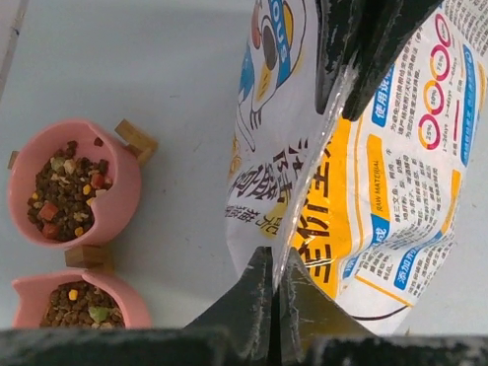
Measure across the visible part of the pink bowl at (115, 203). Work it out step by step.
Real span ≈ 13.3 cm
Opposite edges: (9, 183), (140, 183)
Span in the image = 140 - 9 = 131 px
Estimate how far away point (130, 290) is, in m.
0.396
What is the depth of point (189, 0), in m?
0.481
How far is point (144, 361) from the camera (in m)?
0.032
